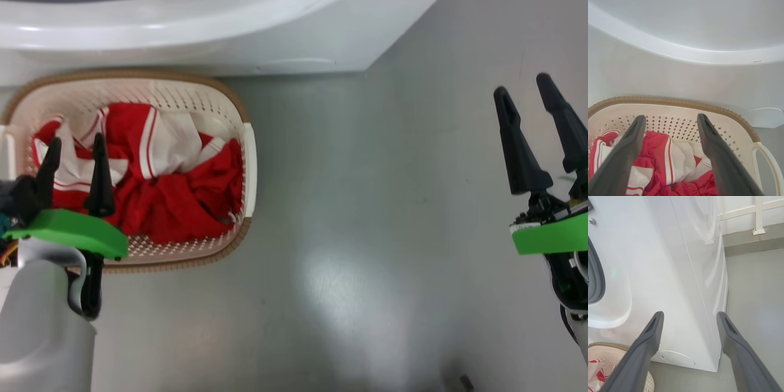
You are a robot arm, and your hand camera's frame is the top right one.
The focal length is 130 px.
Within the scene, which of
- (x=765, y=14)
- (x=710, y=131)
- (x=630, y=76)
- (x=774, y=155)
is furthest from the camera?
(x=774, y=155)

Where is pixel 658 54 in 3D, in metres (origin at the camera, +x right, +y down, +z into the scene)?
(-0.032, -0.050, 0.150)

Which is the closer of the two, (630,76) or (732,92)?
(630,76)

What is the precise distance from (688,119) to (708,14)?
18.5cm

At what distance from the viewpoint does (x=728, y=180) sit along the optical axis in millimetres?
63

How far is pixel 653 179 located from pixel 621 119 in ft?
0.39

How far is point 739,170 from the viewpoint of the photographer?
0.06 m

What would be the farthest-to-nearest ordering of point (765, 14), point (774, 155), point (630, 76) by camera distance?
1. point (774, 155)
2. point (630, 76)
3. point (765, 14)

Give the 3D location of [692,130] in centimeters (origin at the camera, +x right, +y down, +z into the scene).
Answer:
(1.3, 6.9, 29.7)

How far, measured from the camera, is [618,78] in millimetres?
181

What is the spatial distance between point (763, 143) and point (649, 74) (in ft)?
1.18

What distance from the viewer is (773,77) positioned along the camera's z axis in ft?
0.66

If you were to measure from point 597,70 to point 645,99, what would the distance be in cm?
8.5

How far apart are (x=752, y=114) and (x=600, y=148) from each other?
302mm

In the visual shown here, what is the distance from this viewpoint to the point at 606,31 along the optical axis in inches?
4.80

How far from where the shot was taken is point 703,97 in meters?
0.24

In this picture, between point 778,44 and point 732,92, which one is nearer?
point 778,44

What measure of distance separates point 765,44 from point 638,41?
148 mm

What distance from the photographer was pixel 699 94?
232 millimetres

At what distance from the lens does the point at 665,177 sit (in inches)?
9.05

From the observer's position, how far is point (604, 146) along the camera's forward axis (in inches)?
6.65

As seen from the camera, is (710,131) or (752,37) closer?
(710,131)

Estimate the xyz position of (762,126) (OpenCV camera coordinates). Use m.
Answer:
(0.211, 0.079, 0.395)
